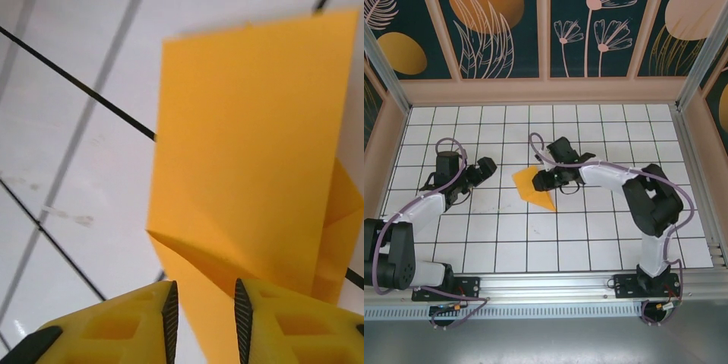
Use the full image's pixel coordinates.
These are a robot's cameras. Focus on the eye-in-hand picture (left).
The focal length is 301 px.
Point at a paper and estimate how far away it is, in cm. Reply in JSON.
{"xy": [254, 152], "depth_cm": 11.4}
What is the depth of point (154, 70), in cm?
16.4
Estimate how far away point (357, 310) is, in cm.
11.6
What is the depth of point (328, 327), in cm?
6.4
